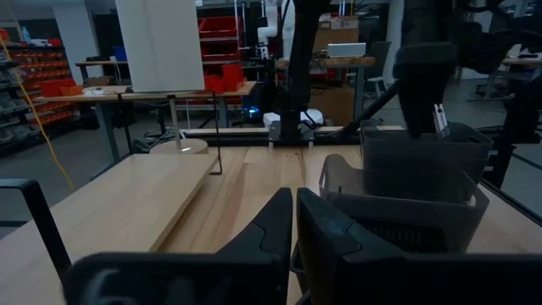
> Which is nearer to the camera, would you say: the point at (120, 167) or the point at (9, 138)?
The point at (120, 167)
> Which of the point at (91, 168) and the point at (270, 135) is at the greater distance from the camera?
The point at (91, 168)
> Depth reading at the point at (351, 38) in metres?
Approximately 2.38 m
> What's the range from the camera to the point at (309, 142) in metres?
Approximately 0.72 m
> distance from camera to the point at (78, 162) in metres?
Approximately 2.72 m
